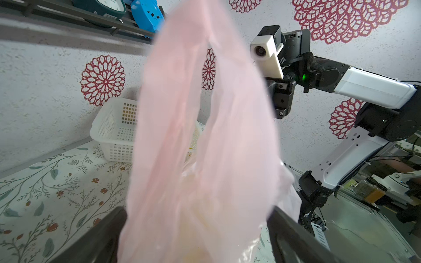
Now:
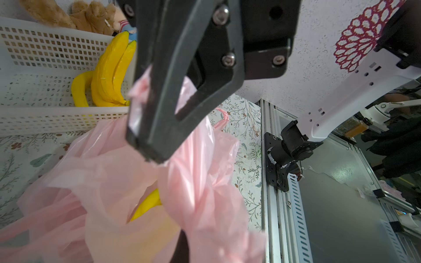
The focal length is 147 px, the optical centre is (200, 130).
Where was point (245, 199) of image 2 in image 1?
hidden
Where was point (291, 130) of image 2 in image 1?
[306, 178]
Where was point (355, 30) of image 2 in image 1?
[340, 113]
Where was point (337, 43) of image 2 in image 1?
[330, 121]
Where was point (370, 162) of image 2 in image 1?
[400, 230]
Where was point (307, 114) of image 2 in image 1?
[318, 166]
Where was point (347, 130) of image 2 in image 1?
[365, 195]
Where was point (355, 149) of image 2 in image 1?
[379, 215]
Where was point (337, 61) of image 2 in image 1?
[334, 133]
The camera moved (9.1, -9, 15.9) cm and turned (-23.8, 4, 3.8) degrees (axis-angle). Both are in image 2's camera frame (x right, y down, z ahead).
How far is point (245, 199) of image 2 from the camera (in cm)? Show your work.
Same point in image 1: hidden, so can't triangulate
Depth by eye ≈ 37.1 cm
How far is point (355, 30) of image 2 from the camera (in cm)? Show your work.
Same point in image 1: (340, 113)
Lens distortion: small, but non-square pixels can throw off triangulation
Depth by eye ≈ 46.6 cm
